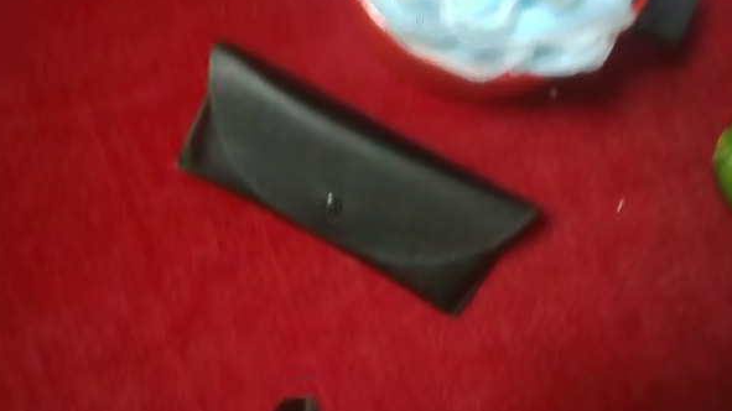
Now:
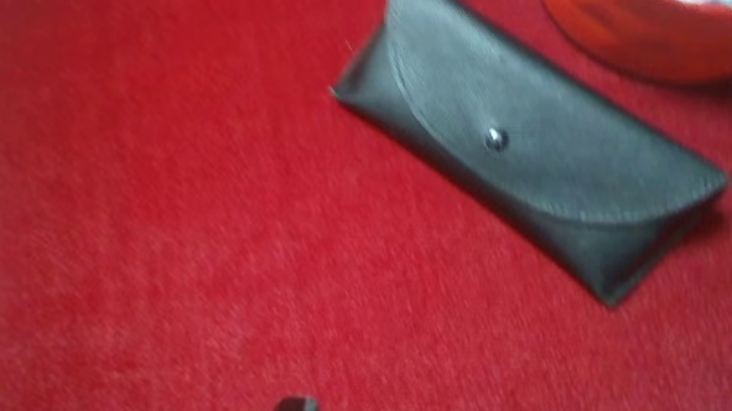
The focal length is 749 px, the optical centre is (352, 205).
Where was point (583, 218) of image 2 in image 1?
[416, 260]
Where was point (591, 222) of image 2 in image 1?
[423, 262]
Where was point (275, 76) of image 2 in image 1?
[119, 148]
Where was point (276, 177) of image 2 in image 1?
[142, 252]
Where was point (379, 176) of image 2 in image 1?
[237, 233]
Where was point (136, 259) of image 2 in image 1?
[32, 353]
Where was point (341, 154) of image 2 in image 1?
[198, 218]
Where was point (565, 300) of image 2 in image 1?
[413, 318]
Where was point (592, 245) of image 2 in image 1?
[427, 278]
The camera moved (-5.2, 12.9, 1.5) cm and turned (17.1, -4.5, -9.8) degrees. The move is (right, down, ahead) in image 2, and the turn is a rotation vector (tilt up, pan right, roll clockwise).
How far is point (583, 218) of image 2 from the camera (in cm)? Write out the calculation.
Same point in image 1: (416, 260)
Lens distortion: small
Without the rotation = (416, 260) rotated by (-17.1, 4.5, 9.8) degrees = (451, 514)
Parallax in y = 514 - 218 = 296 px
Pixels from centre = 514 - 205 = 309 px
Depth = (focal length * move down - pixels from centre * move ahead) / parallax = (749 * 12.9 - 309 * 1.5) / 296 = (9662.1 - 463.5) / 296 = 9198.6 / 296 = 31.1 cm
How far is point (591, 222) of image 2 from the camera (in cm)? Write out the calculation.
Same point in image 1: (423, 262)
Lens distortion: small
Without the rotation = (423, 262) rotated by (-17.1, 4.5, 9.8) degrees = (459, 518)
Parallax in y = 518 - 222 = 296 px
Pixels from centre = 518 - 205 = 313 px
Depth = (focal length * move down - pixels from centre * move ahead) / parallax = (749 * 12.9 - 313 * 1.5) / 296 = (9662.1 - 469.5) / 296 = 9192.6 / 296 = 31.1 cm
